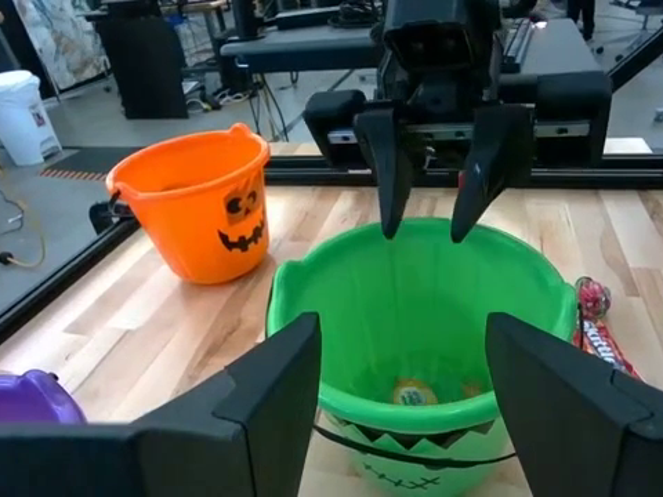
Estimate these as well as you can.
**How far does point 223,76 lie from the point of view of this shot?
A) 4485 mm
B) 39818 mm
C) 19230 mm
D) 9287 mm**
A

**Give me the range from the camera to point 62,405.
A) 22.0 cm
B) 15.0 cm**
A

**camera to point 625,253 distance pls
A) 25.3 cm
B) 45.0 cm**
B

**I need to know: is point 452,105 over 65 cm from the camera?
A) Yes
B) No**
B

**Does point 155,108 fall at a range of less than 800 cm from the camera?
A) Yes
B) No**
A

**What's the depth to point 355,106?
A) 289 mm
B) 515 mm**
A

